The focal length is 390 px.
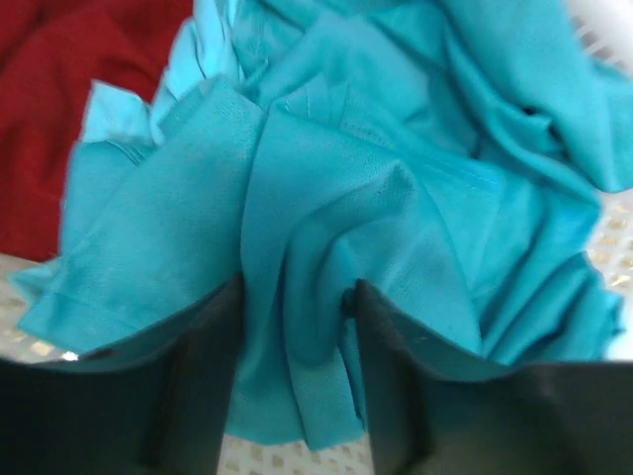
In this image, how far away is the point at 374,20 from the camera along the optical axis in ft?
0.63

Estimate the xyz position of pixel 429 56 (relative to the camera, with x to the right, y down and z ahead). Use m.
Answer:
(0.058, -0.092, 0.193)

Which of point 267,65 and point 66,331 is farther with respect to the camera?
point 267,65

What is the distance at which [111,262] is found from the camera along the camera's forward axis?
139mm

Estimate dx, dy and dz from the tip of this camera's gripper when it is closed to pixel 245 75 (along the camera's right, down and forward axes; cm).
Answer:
(-2.2, -8.5, 0.9)

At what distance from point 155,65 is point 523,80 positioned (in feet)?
0.51

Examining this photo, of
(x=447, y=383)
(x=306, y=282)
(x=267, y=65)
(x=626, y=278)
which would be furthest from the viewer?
(x=626, y=278)

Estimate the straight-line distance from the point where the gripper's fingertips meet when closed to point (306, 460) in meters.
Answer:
0.09

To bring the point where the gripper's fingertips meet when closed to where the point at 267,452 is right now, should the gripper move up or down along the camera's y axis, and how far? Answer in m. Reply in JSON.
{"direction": "down", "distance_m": 0.074}

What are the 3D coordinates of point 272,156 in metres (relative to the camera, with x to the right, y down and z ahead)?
(-0.014, -0.028, 0.131)

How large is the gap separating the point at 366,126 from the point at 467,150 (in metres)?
0.08

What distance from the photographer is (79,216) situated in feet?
0.46

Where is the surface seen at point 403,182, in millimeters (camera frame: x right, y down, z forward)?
(32, -21, 141)

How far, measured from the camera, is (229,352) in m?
0.12

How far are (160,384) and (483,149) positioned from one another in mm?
198

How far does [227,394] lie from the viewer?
4.69 inches

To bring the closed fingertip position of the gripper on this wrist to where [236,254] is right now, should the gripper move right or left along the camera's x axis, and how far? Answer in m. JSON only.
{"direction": "left", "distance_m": 0.021}

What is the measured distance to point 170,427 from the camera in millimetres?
73

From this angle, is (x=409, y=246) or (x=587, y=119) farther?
(x=587, y=119)

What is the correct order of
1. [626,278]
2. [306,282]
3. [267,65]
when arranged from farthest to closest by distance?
[626,278] > [267,65] > [306,282]

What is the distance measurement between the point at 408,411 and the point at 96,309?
0.13 meters

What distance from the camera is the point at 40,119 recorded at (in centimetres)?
14.6

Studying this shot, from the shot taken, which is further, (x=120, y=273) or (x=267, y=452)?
(x=267, y=452)

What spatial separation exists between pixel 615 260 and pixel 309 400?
0.17 meters

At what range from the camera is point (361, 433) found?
143 millimetres

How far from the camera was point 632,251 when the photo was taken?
0.19 meters

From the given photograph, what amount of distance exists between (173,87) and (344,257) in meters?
0.10
